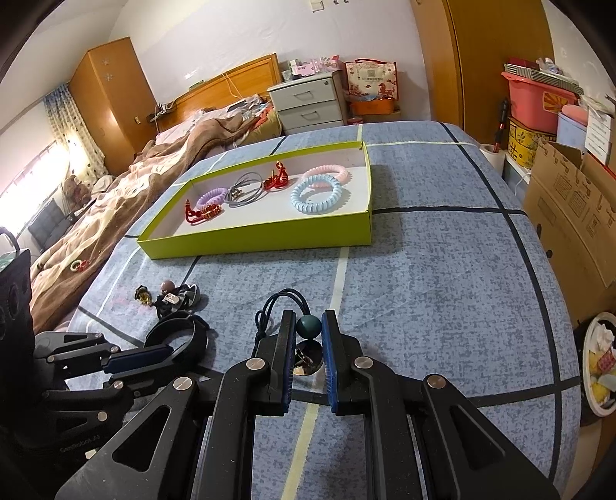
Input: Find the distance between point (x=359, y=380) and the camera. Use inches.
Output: 2.9 in.
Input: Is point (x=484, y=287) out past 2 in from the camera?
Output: Yes.
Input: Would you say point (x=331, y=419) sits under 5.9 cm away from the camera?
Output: No.
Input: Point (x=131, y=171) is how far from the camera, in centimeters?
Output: 149.3 cm.
